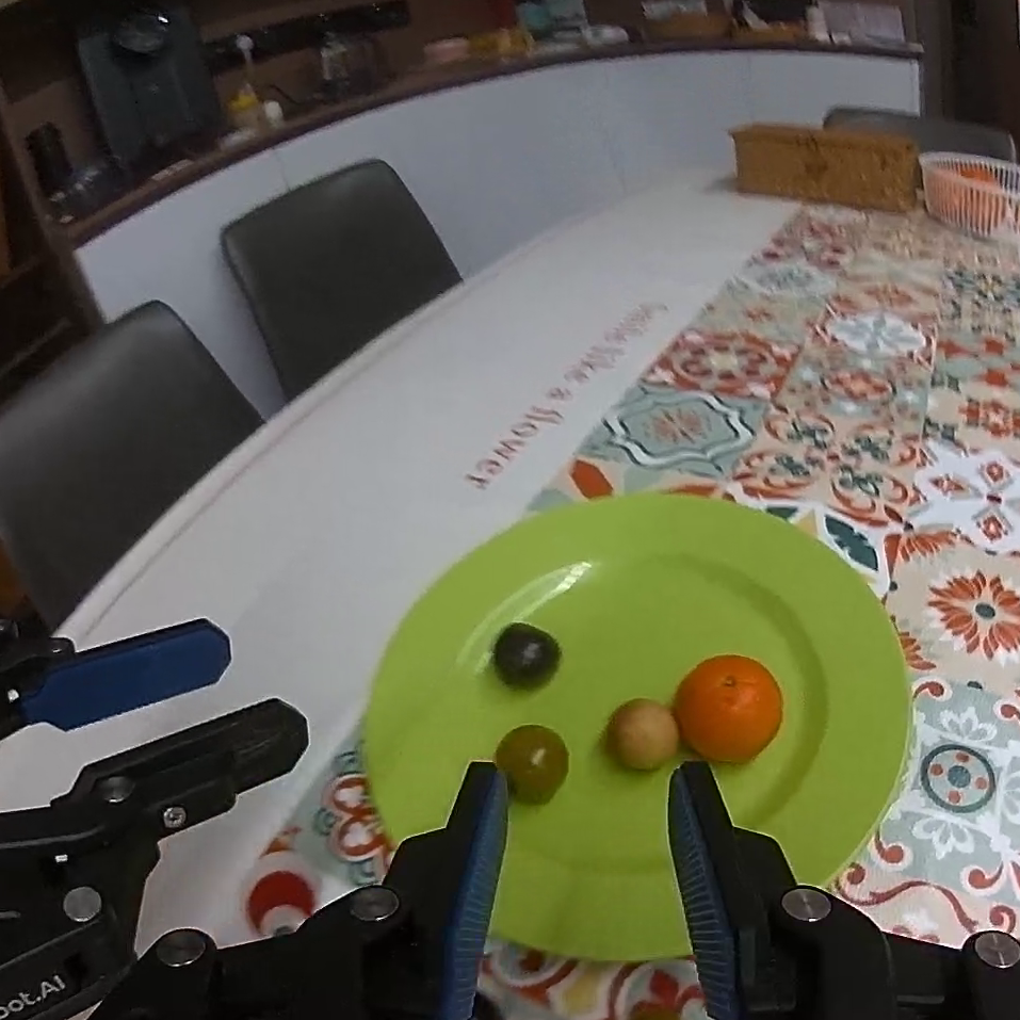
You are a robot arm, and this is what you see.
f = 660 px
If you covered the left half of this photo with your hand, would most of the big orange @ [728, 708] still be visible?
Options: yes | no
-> yes
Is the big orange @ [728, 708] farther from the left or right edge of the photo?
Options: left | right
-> left
